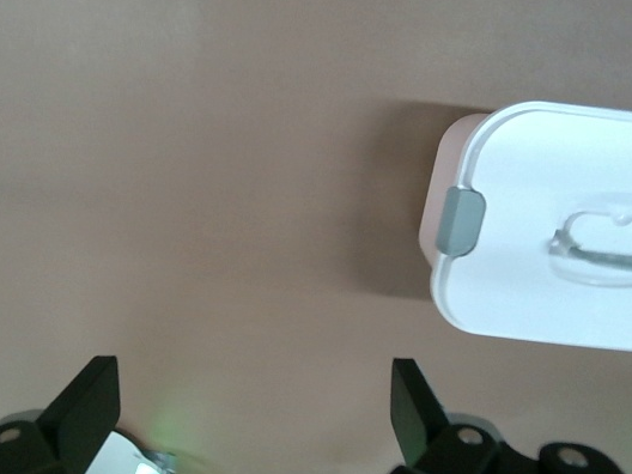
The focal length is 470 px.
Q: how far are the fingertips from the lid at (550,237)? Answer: 38.6 centimetres
